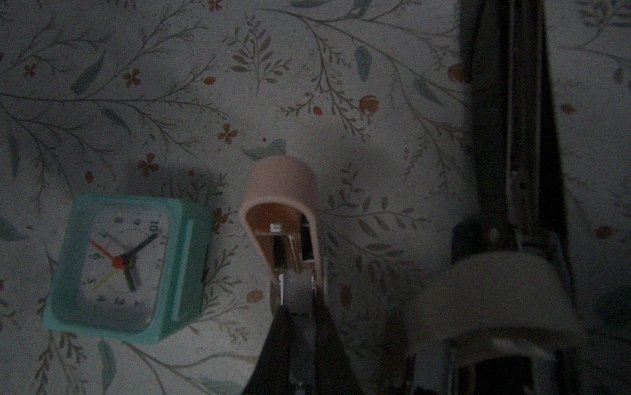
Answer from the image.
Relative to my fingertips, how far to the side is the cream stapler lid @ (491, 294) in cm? 4.5 cm right
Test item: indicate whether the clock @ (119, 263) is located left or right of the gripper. Left
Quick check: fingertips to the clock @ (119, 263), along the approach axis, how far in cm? 1.7 cm
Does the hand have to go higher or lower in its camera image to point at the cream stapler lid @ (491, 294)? Up
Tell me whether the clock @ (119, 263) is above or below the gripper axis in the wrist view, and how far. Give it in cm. 1.3 cm up
